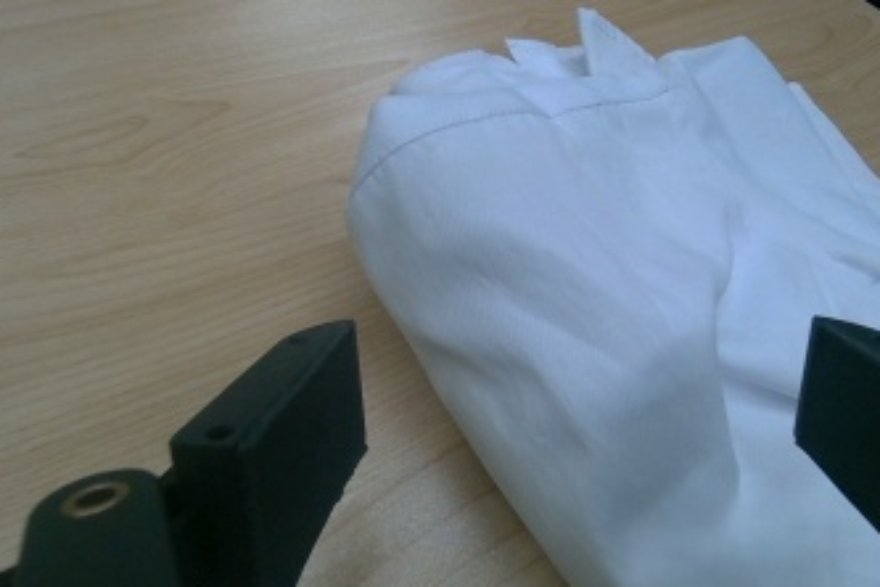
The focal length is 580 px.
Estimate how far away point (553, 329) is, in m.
0.11
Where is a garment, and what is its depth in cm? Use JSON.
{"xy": [622, 329], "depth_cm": 11.4}
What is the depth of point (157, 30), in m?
0.21
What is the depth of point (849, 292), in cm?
16.4
